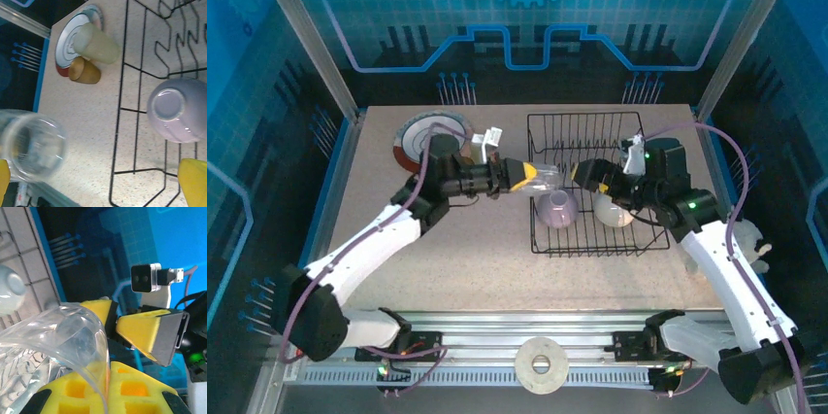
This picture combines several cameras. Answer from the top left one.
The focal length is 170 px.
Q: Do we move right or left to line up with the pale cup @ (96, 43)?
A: right
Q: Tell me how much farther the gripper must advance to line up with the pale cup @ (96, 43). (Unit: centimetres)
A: about 36.0 centimetres
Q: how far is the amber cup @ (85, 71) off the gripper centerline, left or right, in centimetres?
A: 1.8 centimetres to the left
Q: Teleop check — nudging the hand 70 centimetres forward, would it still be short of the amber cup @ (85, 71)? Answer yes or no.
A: no
